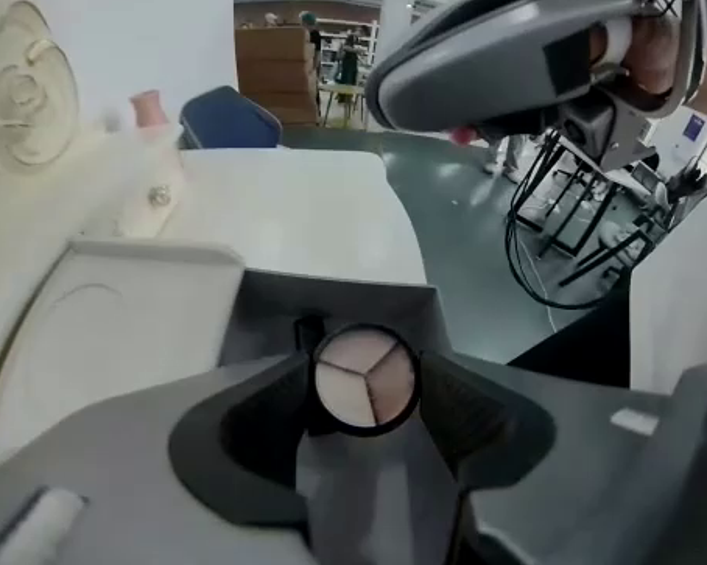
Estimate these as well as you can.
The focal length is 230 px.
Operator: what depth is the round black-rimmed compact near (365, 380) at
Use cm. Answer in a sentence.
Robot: The round black-rimmed compact near (365, 380) lies at roughly 9.8 cm from the camera.
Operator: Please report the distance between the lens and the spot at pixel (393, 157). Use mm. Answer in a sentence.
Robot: The spot at pixel (393, 157) appears at a camera distance of 2112 mm.
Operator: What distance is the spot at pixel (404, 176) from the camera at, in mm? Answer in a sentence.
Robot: Along the camera's viewing axis, the spot at pixel (404, 176) is 1928 mm out.
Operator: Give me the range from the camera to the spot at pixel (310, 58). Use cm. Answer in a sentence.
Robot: The spot at pixel (310, 58) is at a depth of 176.6 cm.
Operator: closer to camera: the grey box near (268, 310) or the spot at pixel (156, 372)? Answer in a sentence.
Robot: The grey box near (268, 310) and the spot at pixel (156, 372) differ in depth, and the closer of them is the spot at pixel (156, 372).
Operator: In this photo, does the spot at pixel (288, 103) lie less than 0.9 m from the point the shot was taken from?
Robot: no
